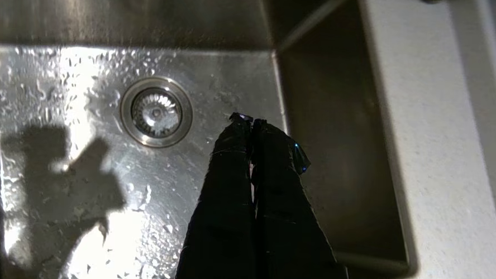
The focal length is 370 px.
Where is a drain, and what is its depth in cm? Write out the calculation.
Pixel: (157, 111)
Edges: (120, 112), (191, 112)
Size in pixels = 191 - 120 = 71 px
True size: about 11.4 cm
Distance from the camera = focal length * true size / size in pixels = 370 * 11.4 / 71 = 59.4 cm
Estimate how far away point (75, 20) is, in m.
0.474
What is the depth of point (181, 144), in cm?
59.1
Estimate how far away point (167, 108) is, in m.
0.589
